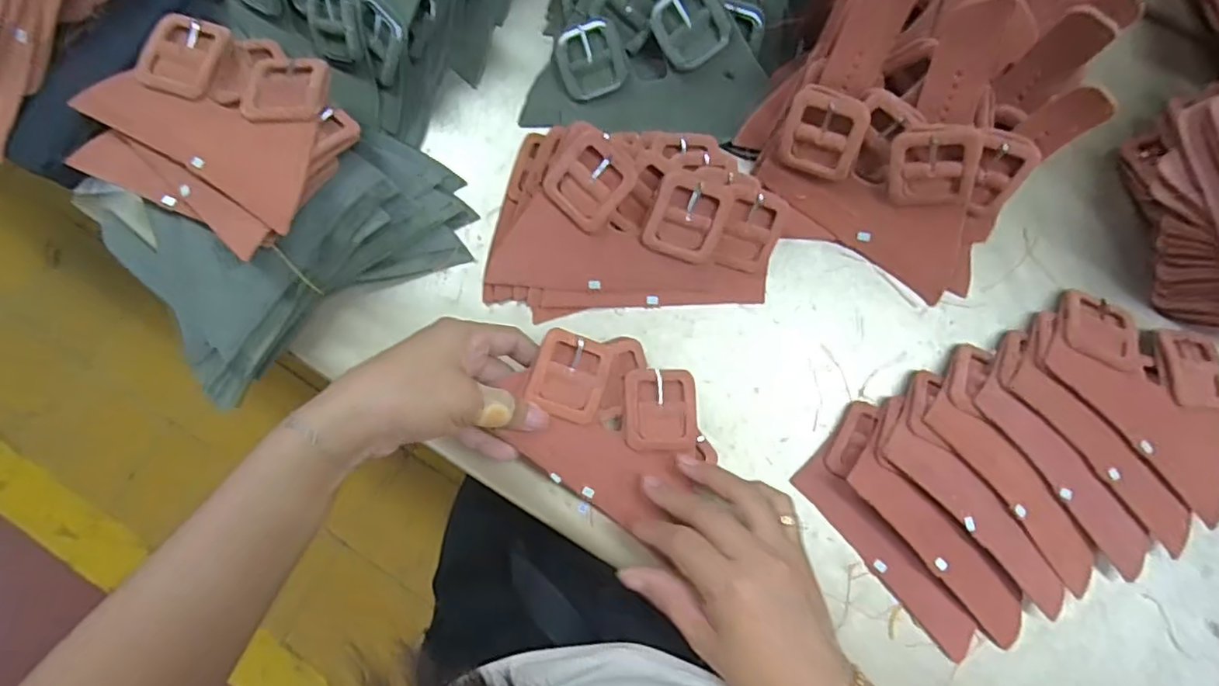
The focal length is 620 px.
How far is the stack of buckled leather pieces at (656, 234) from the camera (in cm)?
40.9
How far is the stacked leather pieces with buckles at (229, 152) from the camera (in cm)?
38.9
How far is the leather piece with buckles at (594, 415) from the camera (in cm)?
39.0
